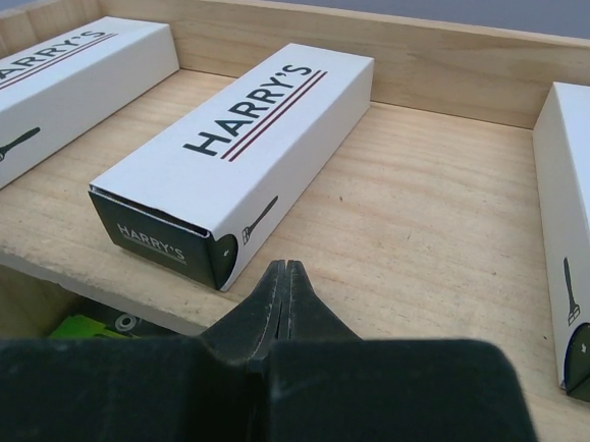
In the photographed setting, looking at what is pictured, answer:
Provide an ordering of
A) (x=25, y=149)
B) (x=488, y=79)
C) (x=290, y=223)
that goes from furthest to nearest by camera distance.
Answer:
(x=488, y=79) → (x=25, y=149) → (x=290, y=223)

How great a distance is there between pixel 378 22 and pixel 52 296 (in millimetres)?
314

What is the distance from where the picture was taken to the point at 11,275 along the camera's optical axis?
0.284 metres

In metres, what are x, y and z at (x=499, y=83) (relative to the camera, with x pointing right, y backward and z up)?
(0.119, -0.227, 0.080)

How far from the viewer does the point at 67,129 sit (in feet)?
0.740

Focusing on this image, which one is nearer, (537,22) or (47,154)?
(47,154)

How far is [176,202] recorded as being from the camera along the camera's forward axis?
0.140 meters

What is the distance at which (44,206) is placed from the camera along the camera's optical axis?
191mm

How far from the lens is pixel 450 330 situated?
5.49 inches

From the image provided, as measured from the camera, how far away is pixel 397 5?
322 mm

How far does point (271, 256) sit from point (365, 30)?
6.16 inches

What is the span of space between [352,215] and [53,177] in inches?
6.06

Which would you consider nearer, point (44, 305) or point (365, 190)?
point (365, 190)

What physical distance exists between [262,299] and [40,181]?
162 millimetres

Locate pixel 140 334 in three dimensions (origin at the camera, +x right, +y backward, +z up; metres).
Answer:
(-0.124, -0.322, -0.091)

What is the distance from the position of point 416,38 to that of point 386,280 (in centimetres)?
15.4

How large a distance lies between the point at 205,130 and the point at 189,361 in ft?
0.496

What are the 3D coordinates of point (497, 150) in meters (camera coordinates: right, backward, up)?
(0.114, -0.222, 0.040)

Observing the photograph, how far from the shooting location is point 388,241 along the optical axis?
0.171 m

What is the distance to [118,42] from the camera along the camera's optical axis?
0.253 meters

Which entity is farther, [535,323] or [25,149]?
[25,149]

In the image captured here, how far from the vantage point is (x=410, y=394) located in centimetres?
3.1

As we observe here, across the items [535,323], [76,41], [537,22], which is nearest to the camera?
[535,323]
